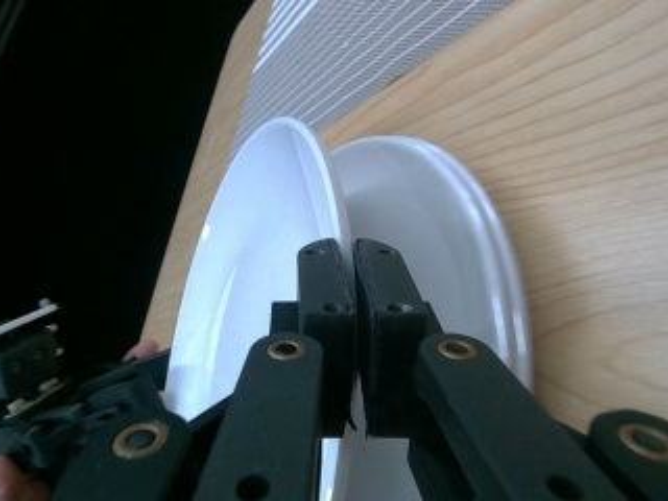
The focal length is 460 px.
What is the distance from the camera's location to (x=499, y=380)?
62 mm

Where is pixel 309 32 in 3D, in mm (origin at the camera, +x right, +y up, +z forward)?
(-20, 180, 373)

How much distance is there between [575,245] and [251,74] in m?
0.452

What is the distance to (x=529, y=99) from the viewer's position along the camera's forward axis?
0.155 metres

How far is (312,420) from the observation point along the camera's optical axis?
54 mm

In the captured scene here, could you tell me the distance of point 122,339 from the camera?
1203 mm

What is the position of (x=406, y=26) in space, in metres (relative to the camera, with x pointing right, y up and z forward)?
(0.038, 0.119, 0.241)

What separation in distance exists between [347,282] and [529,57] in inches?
4.89

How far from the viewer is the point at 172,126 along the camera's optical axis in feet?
4.173

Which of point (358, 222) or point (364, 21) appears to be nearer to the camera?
point (358, 222)

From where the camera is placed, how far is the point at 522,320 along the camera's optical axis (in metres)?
0.113

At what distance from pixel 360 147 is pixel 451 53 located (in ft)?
0.199

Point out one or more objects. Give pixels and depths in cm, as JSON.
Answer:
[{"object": "top plate", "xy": [253, 259], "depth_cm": 20.5}]

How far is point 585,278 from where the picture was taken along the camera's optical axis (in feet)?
0.395

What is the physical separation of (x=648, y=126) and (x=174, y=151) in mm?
1300

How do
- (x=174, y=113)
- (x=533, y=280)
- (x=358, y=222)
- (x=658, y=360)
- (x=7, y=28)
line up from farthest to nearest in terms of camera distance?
(x=174, y=113) → (x=7, y=28) → (x=358, y=222) → (x=533, y=280) → (x=658, y=360)

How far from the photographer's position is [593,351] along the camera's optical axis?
113mm

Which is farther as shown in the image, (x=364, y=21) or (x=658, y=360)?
(x=364, y=21)
